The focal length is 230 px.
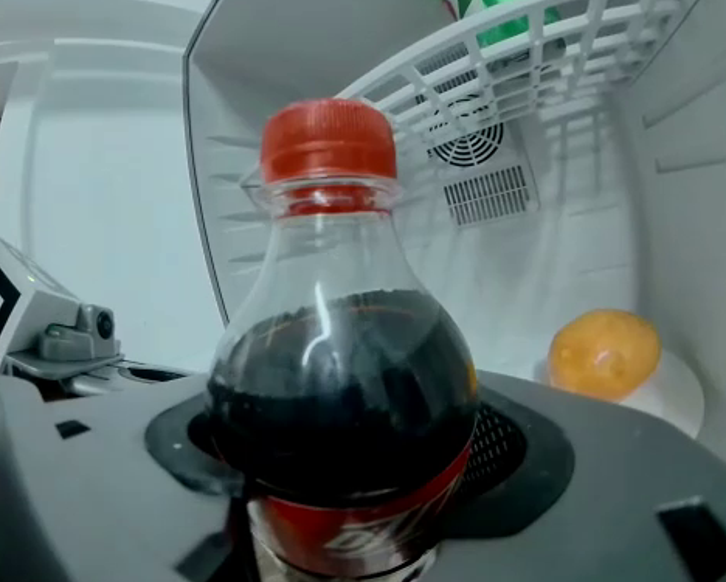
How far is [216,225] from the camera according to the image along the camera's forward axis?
17.9cm

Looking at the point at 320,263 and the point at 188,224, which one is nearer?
the point at 320,263

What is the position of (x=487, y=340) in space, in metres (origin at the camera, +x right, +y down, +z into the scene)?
(0.154, 0.065, 0.275)

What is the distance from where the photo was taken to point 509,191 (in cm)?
21.1

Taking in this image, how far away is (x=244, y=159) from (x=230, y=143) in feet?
0.070

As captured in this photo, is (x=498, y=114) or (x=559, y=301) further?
(x=559, y=301)

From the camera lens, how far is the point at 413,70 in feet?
0.284

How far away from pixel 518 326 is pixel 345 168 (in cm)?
27.1

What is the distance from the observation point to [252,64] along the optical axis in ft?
0.557

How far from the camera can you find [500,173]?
0.209 m

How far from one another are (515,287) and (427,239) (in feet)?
0.388

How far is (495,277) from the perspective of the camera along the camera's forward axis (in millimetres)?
250

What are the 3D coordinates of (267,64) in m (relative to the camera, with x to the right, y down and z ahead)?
(-0.108, -0.254, 0.178)

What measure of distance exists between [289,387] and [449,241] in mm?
249

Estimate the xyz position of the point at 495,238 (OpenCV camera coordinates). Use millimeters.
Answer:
(148, -55, 236)

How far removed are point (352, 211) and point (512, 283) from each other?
235 mm

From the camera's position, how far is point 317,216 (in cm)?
8.3

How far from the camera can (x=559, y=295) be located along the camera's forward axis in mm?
214

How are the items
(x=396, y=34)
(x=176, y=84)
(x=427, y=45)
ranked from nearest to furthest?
(x=427, y=45) → (x=176, y=84) → (x=396, y=34)

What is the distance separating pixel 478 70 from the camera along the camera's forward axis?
3.55 inches

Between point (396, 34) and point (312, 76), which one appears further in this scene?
point (312, 76)

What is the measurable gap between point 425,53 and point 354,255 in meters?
0.102

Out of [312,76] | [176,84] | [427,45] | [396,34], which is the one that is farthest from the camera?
[312,76]
